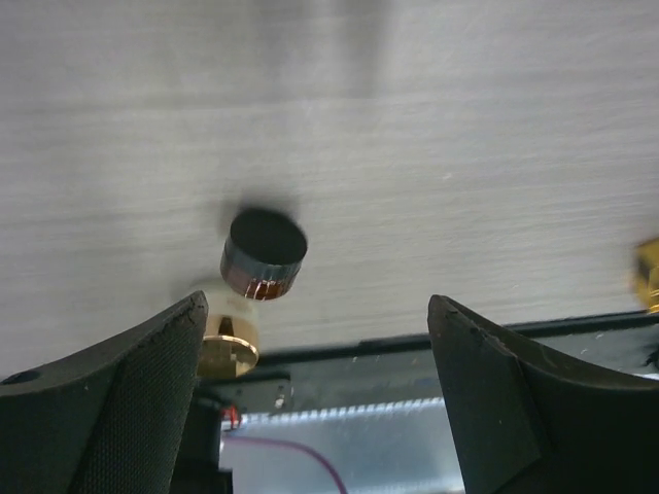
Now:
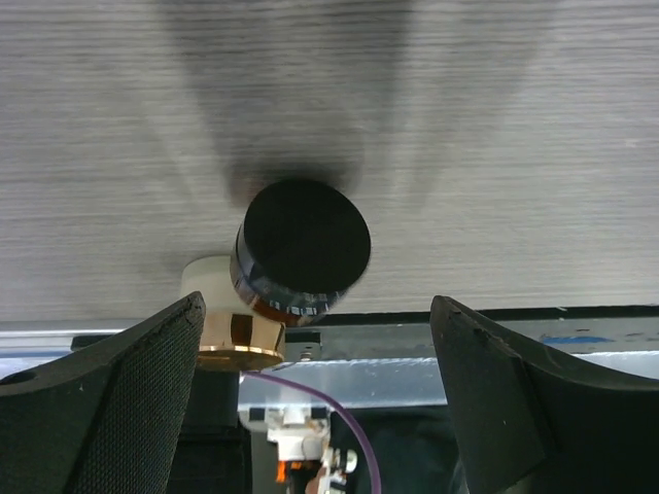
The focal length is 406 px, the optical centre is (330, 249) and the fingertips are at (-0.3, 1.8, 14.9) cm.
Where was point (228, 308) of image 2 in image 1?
[219, 313]
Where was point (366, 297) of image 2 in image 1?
[321, 324]
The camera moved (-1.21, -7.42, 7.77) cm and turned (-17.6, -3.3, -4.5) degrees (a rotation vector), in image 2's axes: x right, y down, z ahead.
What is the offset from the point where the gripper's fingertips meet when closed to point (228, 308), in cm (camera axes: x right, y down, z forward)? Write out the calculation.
Match in image 1: (219, 313)
Lens distortion: small
With the camera's turn undone = (219, 313) rotated by (17.6, 3.3, 4.5) degrees = (244, 179)
Disparity in y = 179 − 308 = -129 px
Pixels from centre = 179 − 249 = -70 px
Depth = (focal length × move down − pixels from centre × move ahead) ÷ disparity = (406 × (-7.42) − (-70) × 7.77) ÷ (-129) = (-3012.52 − (-543.9)) ÷ (-129) = -2468.62 ÷ (-129) = 19.1 cm
Right of the camera = (x − centre x) × depth ÷ focal length = (228 − 330) × 19.1 ÷ 406 = -4.8 cm
Down from the camera = (y − centre y) × depth ÷ focal length = (308 − 249) × 19.1 ÷ 406 = 2.8 cm
From the fingertips = (right, down, depth) − fingertips = (-4.8, 2.8, 19.1) − (-0.3, 1.8, 14.9) = (-4.5, 1.0, 4.2) cm
Would closing now pinch that exact spot? no
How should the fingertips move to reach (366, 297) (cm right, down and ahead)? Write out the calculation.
Match in image 1: (321, 324)
Lens distortion: small
With the camera's turn undone = (321, 324) rotated by (17.6, 3.3, 4.5) degrees = (344, 198)
Disparity in y = 198 − 297 = -99 px
Pixels from centre = 198 − 249 = -51 px
Depth = (focal length × move down − pixels from centre × move ahead) ÷ disparity = (406 × (-7.42) − (-51) × 7.77) ÷ (-99) = (-3012.52 − (-396.27)) ÷ (-99) = -2616.25 ÷ (-99) = 26.4 cm
Right of the camera = (x − centre x) × depth ÷ focal length = (366 − 330) × 26.4 ÷ 406 = 2.3 cm
Down from the camera = (y − centre y) × depth ÷ focal length = (297 − 249) × 26.4 ÷ 406 = 3.1 cm
From the fingertips = (right, down, depth) − fingertips = (2.3, 3.1, 26.4) − (-0.3, 1.8, 14.9) = (2.6, 1.3, 11.5) cm
Would closing now pinch that exact spot? no
